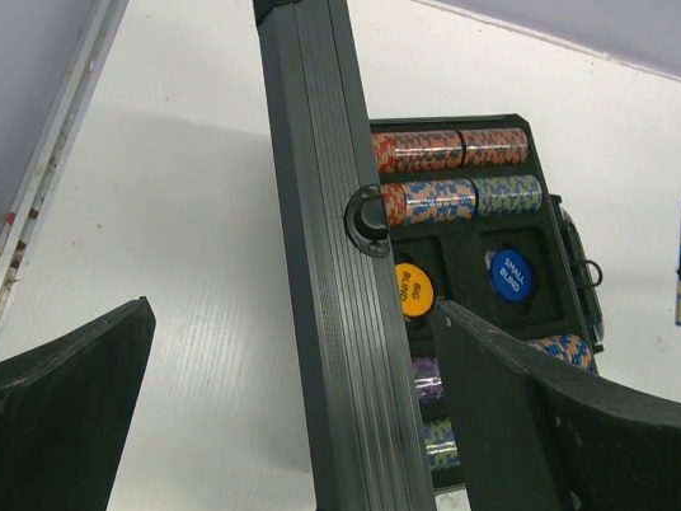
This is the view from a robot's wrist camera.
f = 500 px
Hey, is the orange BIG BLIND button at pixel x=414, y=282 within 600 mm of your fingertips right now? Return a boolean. true
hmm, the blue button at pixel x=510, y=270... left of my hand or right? right
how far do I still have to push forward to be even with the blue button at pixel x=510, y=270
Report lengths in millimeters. 202
